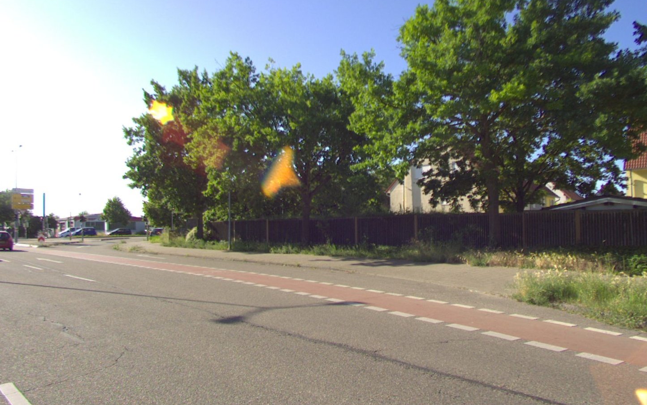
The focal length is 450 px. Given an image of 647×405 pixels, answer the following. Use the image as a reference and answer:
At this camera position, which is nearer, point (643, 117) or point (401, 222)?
point (643, 117)

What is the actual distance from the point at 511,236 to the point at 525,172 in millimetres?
2962

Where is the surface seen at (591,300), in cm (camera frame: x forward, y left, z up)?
(846, -519, -185)

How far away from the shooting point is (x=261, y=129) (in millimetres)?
23720

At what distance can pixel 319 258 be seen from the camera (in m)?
21.6

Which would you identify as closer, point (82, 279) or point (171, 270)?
point (82, 279)

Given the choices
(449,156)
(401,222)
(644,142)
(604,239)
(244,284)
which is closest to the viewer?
(244,284)

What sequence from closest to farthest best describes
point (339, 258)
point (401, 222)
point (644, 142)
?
1. point (644, 142)
2. point (339, 258)
3. point (401, 222)

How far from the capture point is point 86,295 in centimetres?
1026

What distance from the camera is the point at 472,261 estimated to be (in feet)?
55.4

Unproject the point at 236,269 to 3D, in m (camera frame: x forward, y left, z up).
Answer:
(17.71, 3.44, -2.58)

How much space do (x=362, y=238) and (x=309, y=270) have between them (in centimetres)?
848

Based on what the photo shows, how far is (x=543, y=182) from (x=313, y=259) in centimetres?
1218

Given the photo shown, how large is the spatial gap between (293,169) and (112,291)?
1563cm

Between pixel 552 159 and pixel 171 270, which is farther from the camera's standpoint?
pixel 552 159

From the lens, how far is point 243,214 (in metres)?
37.4

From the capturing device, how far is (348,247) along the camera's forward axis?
24.6 meters

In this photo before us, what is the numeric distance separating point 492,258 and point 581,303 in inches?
303

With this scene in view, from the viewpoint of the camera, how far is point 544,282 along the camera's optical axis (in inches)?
378

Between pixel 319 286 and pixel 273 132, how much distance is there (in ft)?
37.2

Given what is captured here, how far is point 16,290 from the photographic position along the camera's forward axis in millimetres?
11289

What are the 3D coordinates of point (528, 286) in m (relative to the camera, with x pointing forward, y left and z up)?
(10.24, -4.78, -1.90)

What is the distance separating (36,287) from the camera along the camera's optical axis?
11.8m
